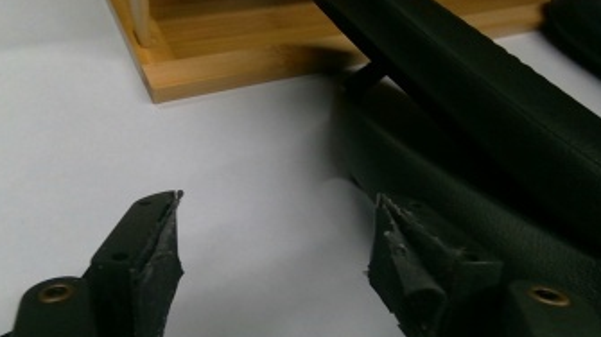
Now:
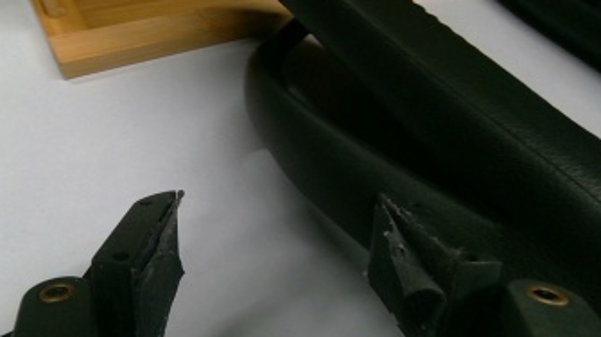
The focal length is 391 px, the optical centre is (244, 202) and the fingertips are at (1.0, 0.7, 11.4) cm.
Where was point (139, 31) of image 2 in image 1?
[221, 63]
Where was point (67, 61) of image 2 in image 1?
[158, 88]
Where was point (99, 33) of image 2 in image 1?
[186, 63]
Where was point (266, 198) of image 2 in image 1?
[340, 224]
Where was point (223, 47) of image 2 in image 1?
[297, 80]
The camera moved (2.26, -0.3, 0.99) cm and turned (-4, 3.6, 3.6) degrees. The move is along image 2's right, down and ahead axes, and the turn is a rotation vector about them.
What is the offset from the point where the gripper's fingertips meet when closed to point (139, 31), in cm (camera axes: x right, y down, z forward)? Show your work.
In image 1: (221, 63)
Lens distortion: small
Corrected for the turn = (221, 63) rotated by (4, -3.6, -3.6) degrees = (185, 33)
Parallax in x = 185 - 139 = 46 px
Pixels from centre = 185 - 244 = -59 px
Depth = (focal length * move right - pixels from centre * move ahead) / parallax = (391 * 2.26 - (-59) * 0.99) / 46 = (883.66 - (-58.41)) / 46 = 942.07 / 46 = 20.5 cm
Right of the camera ≈ -5.6 cm
Down from the camera ≈ -9.1 cm
Offset = (right, down, depth) - fingertips = (-5.6, -9.1, 20.5) - (1.0, 0.7, 11.4) = (-6.6, -9.8, 9.1) cm
Between the fingers? no
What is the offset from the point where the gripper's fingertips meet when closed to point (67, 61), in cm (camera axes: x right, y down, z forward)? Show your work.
In image 1: (158, 88)
Lens distortion: small
Corrected for the turn = (158, 88) rotated by (4, -3.6, -3.6) degrees = (121, 62)
Parallax in x = 121 - 67 = 54 px
Pixels from centre = 121 - 244 = -123 px
Depth = (focal length * move right - pixels from centre * move ahead) / parallax = (391 * 2.26 - (-123) * 0.99) / 54 = (883.66 - (-121.77)) / 54 = 1005.43 / 54 = 18.6 cm
Right of the camera = (x - centre x) * depth / focal length = (67 - 244) * 18.6 / 391 = -8.4 cm
Down from the camera = (y - centre y) * depth / focal length = (61 - 202) * 18.6 / 391 = -6.7 cm
Offset = (right, down, depth) - fingertips = (-8.4, -6.7, 18.6) - (1.0, 0.7, 11.4) = (-9.4, -7.4, 7.2) cm
Between the fingers? no
